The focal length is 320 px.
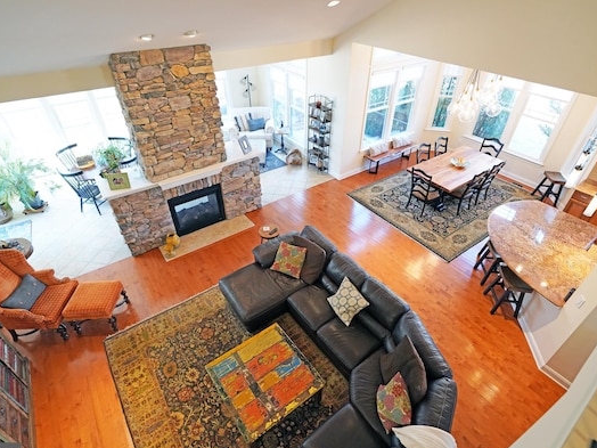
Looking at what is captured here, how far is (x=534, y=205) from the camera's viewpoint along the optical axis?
5210mm

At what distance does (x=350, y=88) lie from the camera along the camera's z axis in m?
6.74

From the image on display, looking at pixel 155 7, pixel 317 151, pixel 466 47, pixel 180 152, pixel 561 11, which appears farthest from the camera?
pixel 317 151

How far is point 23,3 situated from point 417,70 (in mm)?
7595

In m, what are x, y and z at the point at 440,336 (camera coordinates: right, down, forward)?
(1.98, 1.57, 4.40)

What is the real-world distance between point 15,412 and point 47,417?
421 millimetres

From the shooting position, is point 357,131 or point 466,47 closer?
point 466,47

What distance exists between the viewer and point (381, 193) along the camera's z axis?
727cm

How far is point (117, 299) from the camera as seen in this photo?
4.45 metres

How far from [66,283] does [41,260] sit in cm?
169

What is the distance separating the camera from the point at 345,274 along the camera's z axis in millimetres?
4279

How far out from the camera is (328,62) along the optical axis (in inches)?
274

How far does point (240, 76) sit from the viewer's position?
9636 mm

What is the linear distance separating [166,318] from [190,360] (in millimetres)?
823

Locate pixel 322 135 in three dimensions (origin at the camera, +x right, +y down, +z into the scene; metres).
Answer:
(0.60, -2.14, 7.71)

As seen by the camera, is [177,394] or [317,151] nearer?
[177,394]

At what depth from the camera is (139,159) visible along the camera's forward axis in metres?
5.26

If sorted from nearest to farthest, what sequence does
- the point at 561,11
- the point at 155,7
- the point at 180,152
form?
the point at 155,7, the point at 561,11, the point at 180,152

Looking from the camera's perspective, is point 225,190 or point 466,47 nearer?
point 466,47

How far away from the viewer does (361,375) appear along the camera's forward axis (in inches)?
135

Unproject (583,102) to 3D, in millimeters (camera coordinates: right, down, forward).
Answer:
(5653, -2410, 6200)

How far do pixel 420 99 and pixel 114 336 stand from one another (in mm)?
8342

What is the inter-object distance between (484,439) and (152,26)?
572 centimetres
